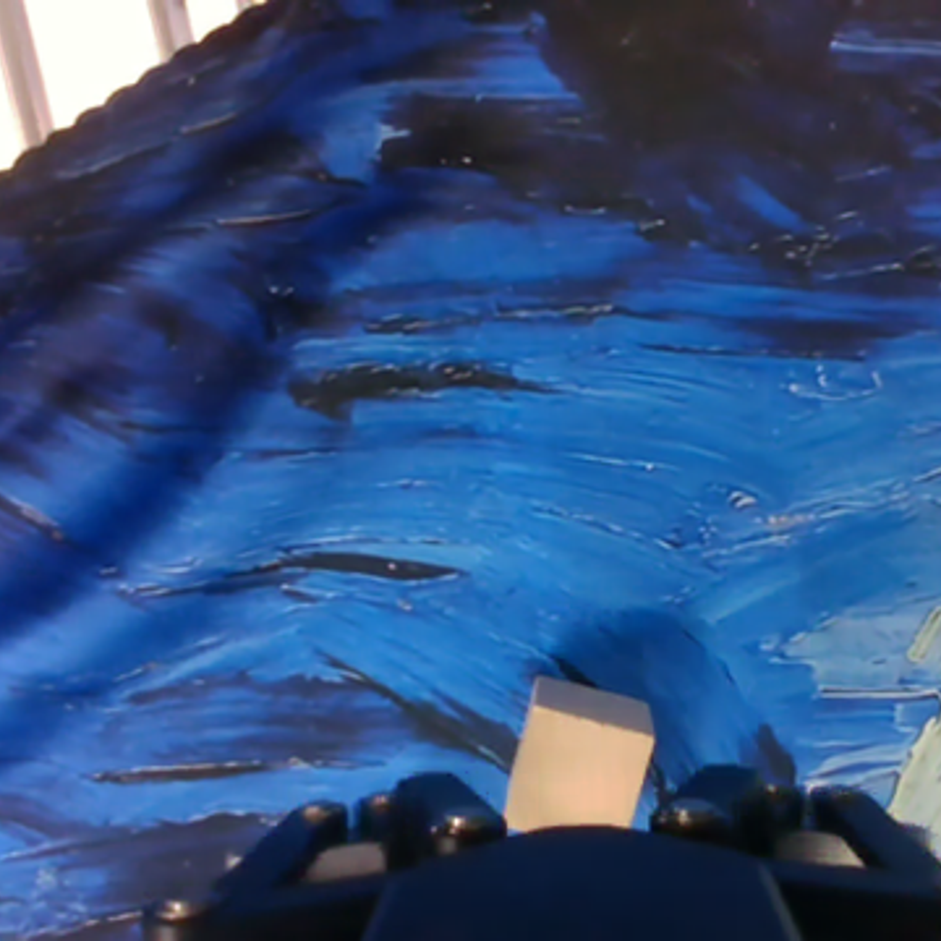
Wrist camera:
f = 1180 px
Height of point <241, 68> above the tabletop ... 0.039m.
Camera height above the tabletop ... 0.300m.
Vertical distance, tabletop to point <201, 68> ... 0.045m.
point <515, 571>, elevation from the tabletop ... 0.000m.
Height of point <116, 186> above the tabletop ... 0.040m.
